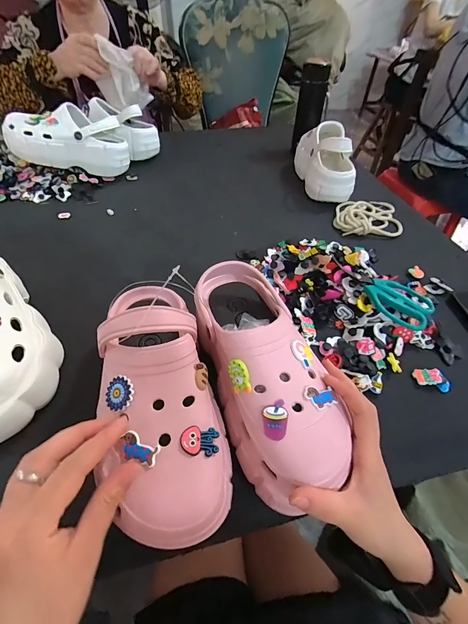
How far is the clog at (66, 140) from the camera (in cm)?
66.3
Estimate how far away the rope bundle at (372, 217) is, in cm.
60.1
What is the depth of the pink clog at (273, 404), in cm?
27.9
